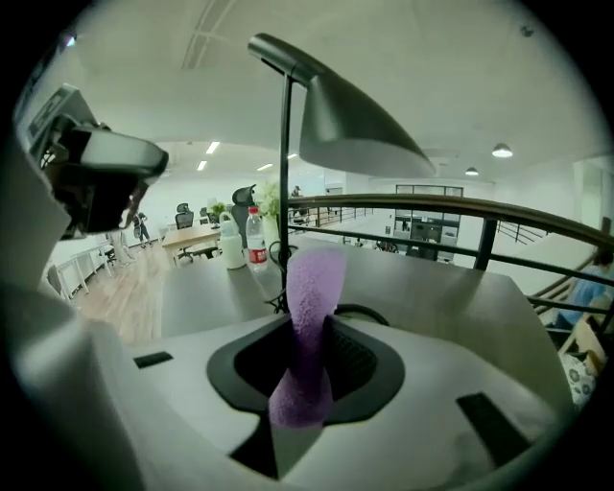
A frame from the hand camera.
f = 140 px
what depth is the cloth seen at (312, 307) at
3.6in.
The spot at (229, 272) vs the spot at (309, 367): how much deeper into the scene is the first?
16.2in.
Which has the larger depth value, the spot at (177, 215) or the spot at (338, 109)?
The spot at (177, 215).
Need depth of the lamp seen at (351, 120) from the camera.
3.7in.
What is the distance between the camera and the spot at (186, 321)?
9.9in.
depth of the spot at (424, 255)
214.4in.
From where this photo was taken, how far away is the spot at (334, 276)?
4.0in.
